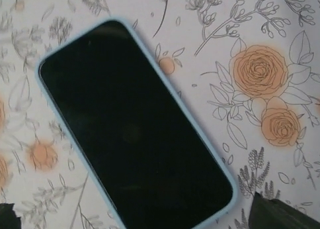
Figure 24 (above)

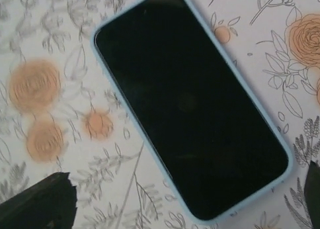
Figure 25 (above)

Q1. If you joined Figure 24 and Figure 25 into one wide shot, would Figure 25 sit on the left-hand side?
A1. Yes.

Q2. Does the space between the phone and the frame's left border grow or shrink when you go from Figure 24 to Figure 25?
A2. Grow.

